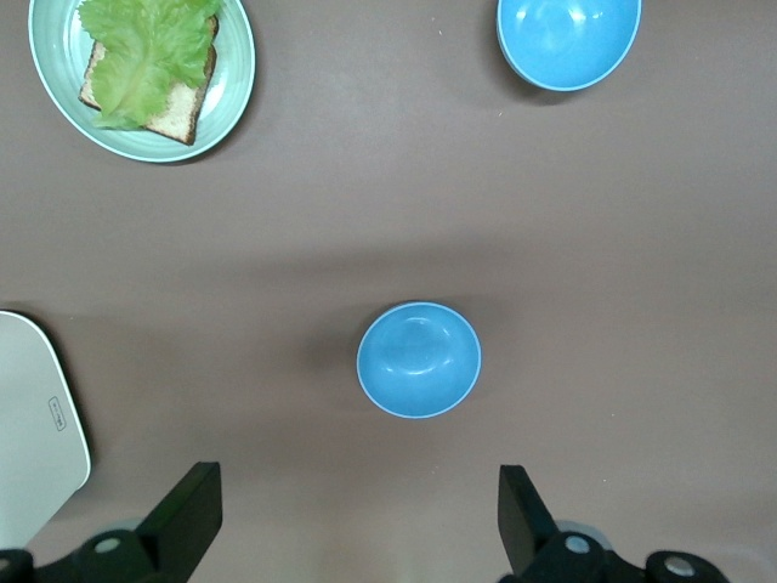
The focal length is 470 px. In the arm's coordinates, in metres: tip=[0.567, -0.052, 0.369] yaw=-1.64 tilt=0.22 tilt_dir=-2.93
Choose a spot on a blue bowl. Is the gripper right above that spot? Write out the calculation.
Blue bowl: at (419, 352)
Where the gripper would land: (362, 254)
Error right in the image: about 0.062 m
Error up in the image: about -0.117 m
Image right, in the arm's axes = (cos(yaw), sin(yaw)) = (cos(-1.64), sin(-1.64)) = (-0.069, -0.998)
Image up, in the arm's axes = (-sin(yaw), cos(yaw)) = (0.998, -0.069)
Move = error right * image right + error up * image up = 0.062 * (-0.069, -0.998) + (-0.117) * (0.998, -0.069) = (-0.121, -0.054) m
Target = tip + move = (0.567, -0.052) + (-0.121, -0.054) = (0.446, -0.106) m
Distance to move = sqrt((-0.121)^2 + (-0.054)^2) = 0.133 m
Lined up (within 0.02 m)? 0.133 >= 0.02, so no
